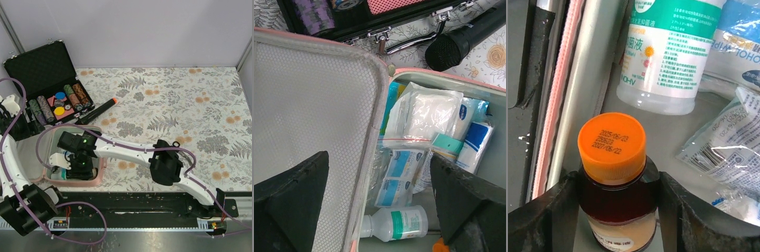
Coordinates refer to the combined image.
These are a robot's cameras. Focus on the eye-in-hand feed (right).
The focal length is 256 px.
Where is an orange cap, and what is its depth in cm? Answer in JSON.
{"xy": [614, 177], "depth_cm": 10.8}
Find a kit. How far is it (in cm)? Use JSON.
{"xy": [685, 133], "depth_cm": 18.7}
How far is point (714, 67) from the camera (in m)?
0.153
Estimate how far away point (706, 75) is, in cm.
15.9
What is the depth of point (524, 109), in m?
0.196
